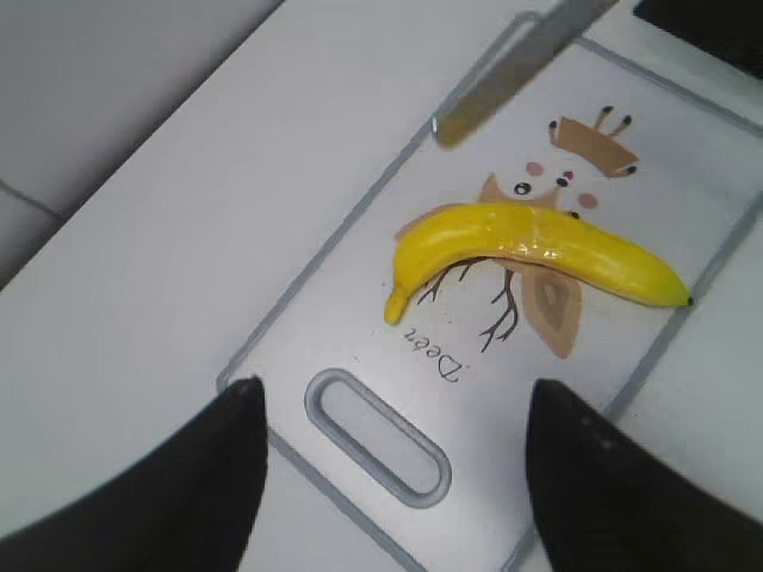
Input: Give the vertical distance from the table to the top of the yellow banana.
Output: Approx. 1.4in
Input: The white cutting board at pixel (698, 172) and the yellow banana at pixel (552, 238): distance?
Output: Approx. 4.7in
